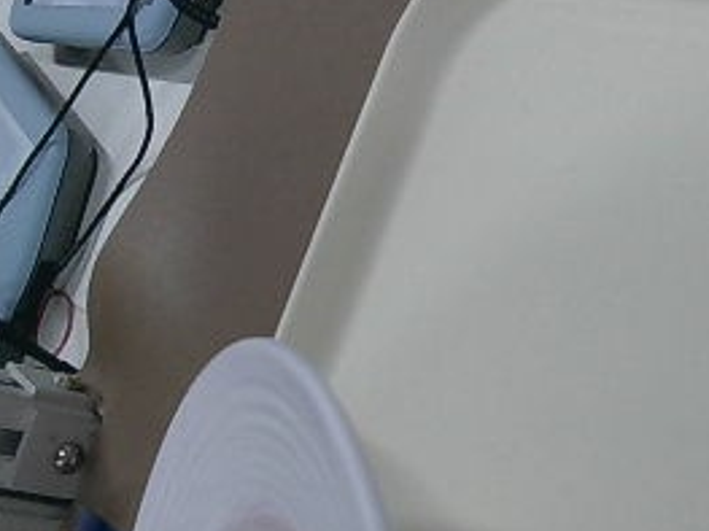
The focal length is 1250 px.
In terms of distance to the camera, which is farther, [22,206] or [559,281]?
[22,206]

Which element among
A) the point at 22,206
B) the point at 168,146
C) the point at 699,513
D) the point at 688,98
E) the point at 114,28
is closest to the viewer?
the point at 699,513

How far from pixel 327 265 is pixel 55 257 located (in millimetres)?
409

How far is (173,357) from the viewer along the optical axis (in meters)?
0.364

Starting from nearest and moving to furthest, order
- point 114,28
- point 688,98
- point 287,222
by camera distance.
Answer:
point 688,98 < point 287,222 < point 114,28

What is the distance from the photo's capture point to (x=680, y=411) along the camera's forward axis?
226mm

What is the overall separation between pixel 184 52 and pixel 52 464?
30.4 cm

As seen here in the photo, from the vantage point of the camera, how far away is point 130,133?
665 millimetres

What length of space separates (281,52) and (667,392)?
7.00 inches

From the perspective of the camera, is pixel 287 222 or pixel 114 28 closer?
pixel 287 222

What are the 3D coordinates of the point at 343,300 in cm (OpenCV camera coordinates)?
(-0.3, 0.9, 30.7)

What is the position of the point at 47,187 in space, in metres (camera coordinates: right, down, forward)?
(-0.169, -0.043, 0.681)

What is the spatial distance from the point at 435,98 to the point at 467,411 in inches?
3.14

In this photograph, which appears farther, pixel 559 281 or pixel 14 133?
pixel 14 133

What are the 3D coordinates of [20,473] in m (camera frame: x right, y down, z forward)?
(-0.102, 0.063, 0.375)

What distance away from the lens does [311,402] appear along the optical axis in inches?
7.42

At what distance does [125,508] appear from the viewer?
1.190ft

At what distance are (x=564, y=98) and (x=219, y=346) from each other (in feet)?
0.419

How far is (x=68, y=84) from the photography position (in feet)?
2.447

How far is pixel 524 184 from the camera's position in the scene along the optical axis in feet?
0.890

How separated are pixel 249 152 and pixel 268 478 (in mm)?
157

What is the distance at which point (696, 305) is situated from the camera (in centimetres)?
22.9

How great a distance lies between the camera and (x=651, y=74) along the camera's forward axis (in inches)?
9.92
